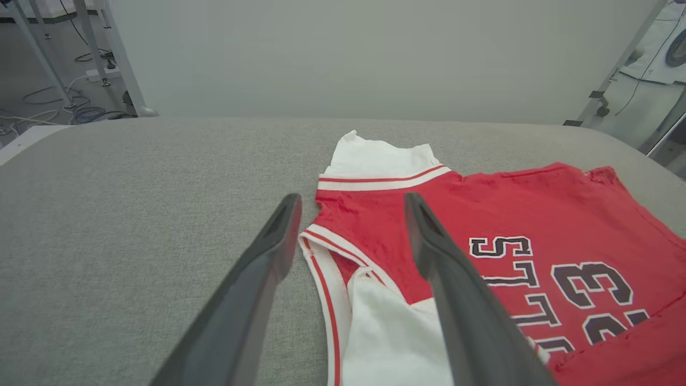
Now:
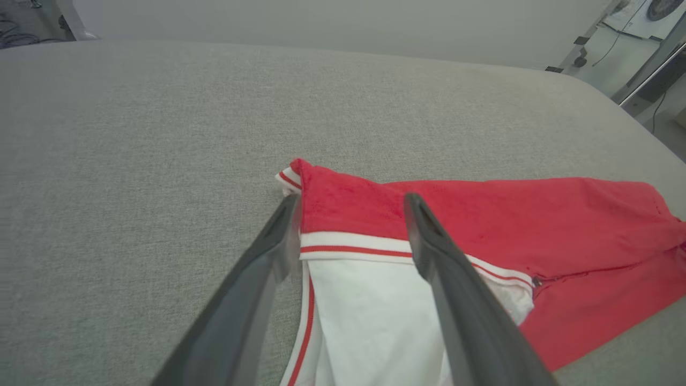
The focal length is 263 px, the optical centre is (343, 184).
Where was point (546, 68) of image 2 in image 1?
[564, 123]
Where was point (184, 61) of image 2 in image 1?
[227, 134]
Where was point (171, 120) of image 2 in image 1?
[214, 185]
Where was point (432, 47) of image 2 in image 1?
[447, 109]
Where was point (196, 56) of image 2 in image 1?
[238, 129]
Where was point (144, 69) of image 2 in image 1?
[195, 142]
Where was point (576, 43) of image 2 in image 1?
[592, 96]
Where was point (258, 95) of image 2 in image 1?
[288, 161]
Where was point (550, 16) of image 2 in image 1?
[560, 75]
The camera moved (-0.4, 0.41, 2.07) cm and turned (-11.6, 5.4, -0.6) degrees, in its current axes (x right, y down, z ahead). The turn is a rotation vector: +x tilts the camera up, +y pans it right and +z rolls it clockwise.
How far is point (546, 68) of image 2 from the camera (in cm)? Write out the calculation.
Same point in image 1: (564, 123)
Lens distortion: small
Corrected for the turn = (564, 123) rotated by (11.6, -5.4, 0.6) degrees = (538, 72)
Disparity in x = 538 - 546 = -8 px, too small to triangulate
Depth ~ 74.9 cm
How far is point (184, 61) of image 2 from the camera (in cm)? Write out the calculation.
Same point in image 1: (227, 134)
Lens distortion: small
Corrected for the turn = (227, 134) rotated by (11.6, -5.4, 0.6) degrees = (188, 70)
Disparity in y = 70 - 61 = 9 px, too small to triangulate
Depth ~ 30.6 cm
